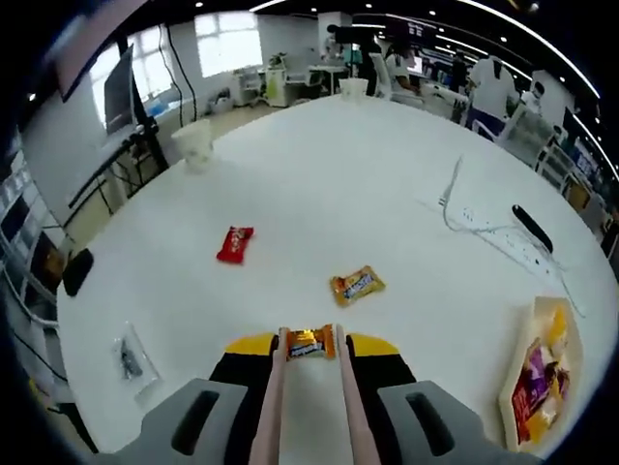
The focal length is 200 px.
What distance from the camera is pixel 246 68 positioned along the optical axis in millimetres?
2874

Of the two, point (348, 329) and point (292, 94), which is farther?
point (292, 94)

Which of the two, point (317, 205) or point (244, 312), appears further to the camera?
point (317, 205)

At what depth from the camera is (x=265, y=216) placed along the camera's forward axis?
235mm

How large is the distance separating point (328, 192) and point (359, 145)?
6.25 inches

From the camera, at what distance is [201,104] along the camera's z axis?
3.226 m

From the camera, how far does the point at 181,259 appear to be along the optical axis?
0.655 feet

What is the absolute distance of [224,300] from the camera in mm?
169

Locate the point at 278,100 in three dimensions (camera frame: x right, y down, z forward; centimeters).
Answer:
(-60.9, -247.6, 300.8)

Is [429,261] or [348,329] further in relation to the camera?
[429,261]

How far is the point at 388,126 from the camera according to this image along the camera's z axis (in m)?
0.425

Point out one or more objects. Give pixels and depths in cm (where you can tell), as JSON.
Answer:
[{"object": "orange-wrapped candy", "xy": [309, 343], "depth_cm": 12.5}, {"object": "snack tray", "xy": [535, 379]}, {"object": "white table", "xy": [319, 174], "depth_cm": 28.4}]

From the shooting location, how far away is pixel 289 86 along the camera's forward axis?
2.781 meters

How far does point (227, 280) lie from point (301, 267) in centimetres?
7.2

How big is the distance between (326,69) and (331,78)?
19.8 centimetres

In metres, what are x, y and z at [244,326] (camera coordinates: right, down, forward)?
(-0.057, 0.073, 0.155)

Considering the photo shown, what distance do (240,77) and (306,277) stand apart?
4541 millimetres

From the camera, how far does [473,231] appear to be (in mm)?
210
